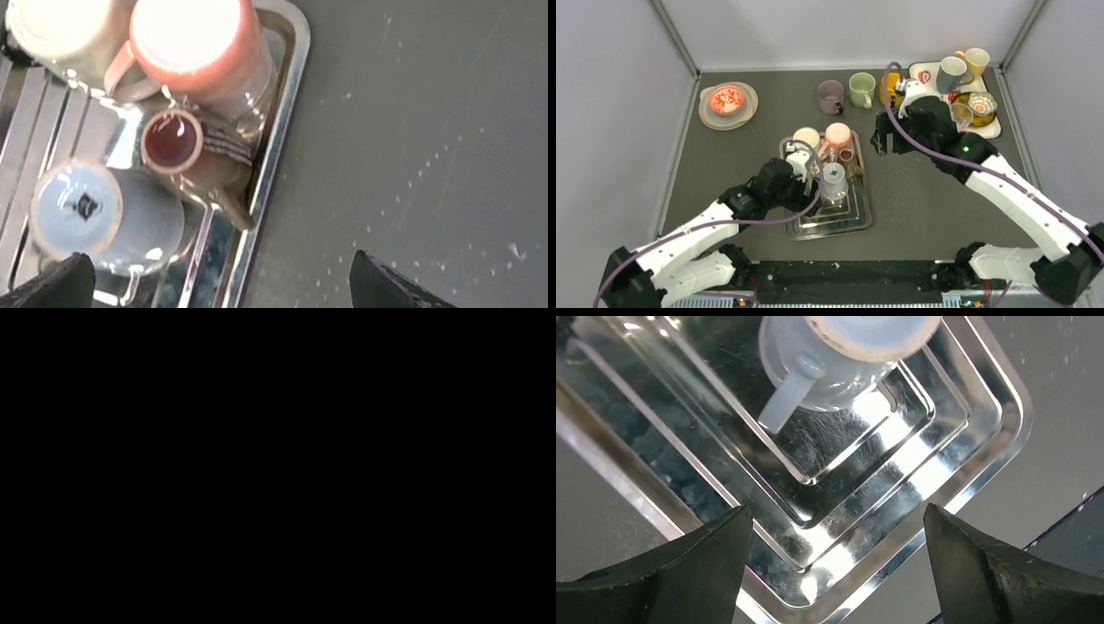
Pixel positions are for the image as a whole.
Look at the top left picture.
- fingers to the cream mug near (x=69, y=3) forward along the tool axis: 244 millimetres.
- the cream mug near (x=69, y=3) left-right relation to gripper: Left.
